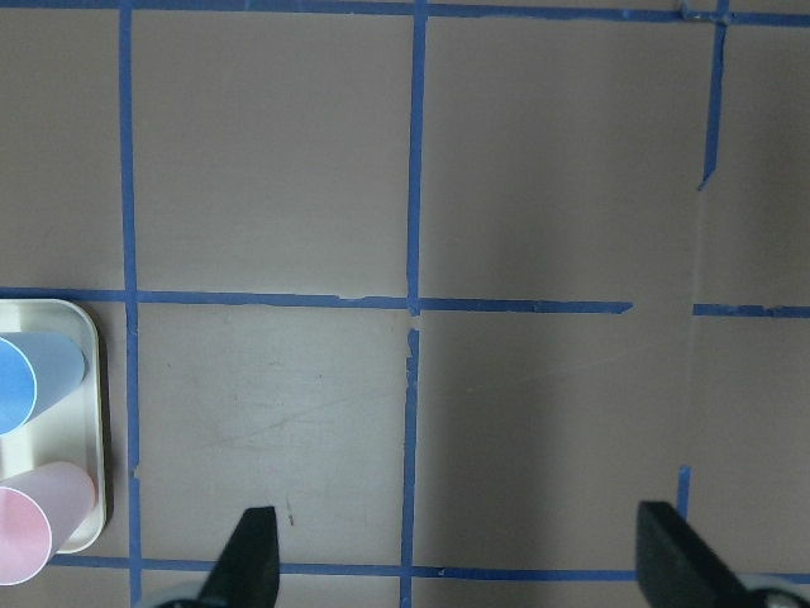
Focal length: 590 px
fingertips → the cup at pixel (46, 500): 41 cm.
